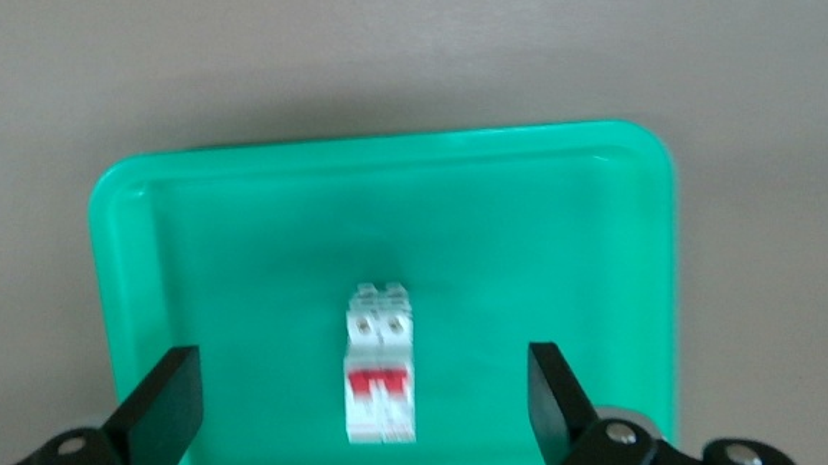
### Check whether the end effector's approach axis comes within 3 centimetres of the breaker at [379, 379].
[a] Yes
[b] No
[b] No

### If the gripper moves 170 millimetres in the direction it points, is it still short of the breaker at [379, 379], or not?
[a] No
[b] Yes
[a] No

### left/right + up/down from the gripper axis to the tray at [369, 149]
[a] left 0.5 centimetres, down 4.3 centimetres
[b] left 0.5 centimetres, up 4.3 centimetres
[b] left 0.5 centimetres, up 4.3 centimetres

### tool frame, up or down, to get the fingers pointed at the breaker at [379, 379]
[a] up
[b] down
[b] down

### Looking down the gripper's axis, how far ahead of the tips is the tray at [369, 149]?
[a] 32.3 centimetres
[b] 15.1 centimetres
[b] 15.1 centimetres

